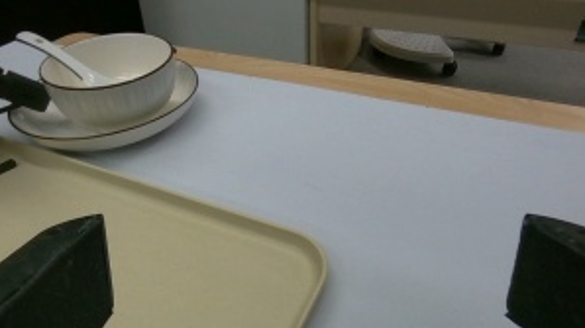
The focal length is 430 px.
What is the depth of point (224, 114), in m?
0.423
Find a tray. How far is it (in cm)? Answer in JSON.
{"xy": [220, 275], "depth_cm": 26.4}
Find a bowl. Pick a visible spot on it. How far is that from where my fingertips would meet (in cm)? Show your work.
Where the fingertips would meet: at (303, 226), depth ~ 11.2 cm
Bowl: at (130, 57), depth ~ 40.7 cm
Ahead = object depth - fingertip depth = 40.7 - 11.2 = 29.5 cm
Right of the fingertips ~ -14.2 cm
Down from the fingertips ~ -14.4 cm
Straight-line distance = sqrt(ahead**2 + right**2 + down**2) = sqrt(29.5**2 + (-14.2)**2 + (-14.4)**2) = 35.8 cm
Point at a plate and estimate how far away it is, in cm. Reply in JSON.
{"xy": [110, 138], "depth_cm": 35.1}
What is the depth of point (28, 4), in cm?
122.4
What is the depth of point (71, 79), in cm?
38.0
